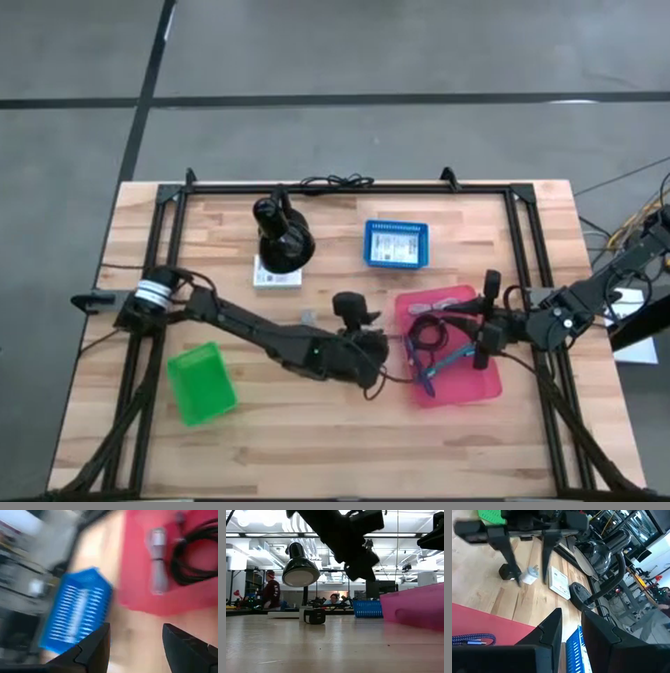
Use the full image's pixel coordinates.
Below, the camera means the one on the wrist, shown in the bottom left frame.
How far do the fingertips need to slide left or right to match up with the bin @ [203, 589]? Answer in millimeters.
It comes to 60 millimeters right.
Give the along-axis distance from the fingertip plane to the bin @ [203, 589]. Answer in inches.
1.7 inches from the fingertips.
